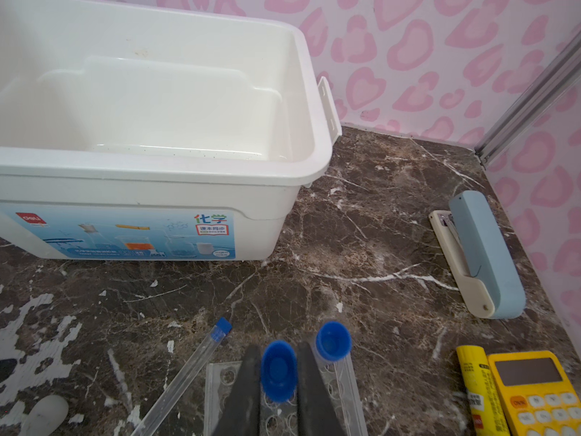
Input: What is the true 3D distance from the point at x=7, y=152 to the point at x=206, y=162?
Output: Roughly 110 mm in a straight line.
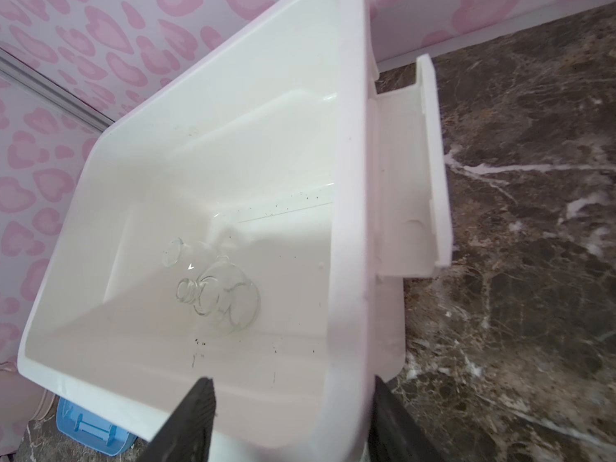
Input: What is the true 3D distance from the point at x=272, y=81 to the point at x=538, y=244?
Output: Roughly 229 mm in a straight line.
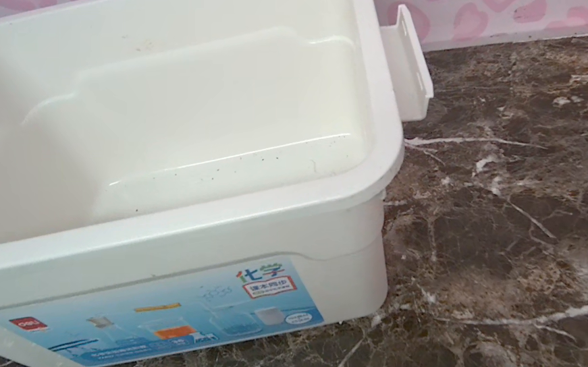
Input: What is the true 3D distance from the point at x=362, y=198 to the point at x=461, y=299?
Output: Roughly 177 mm in a straight line.
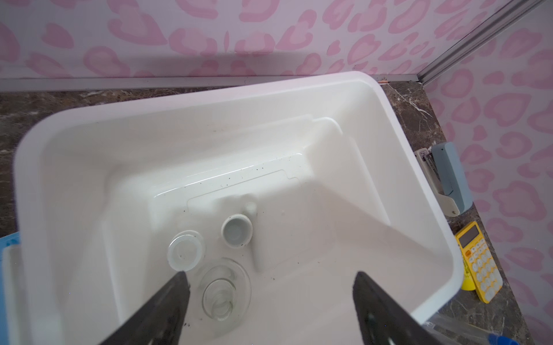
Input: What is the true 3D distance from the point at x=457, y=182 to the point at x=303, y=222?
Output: Roughly 346 mm in a straight line.
